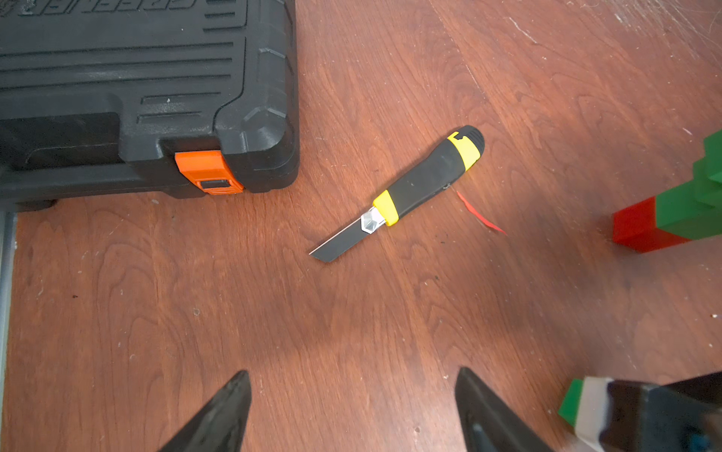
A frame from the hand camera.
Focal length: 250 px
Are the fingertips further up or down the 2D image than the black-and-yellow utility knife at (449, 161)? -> Down
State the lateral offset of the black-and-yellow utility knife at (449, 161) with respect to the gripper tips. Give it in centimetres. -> Right: 10 cm
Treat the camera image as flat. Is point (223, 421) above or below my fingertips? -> Below
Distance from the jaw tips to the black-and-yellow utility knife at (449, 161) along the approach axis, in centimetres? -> Approximately 20 cm
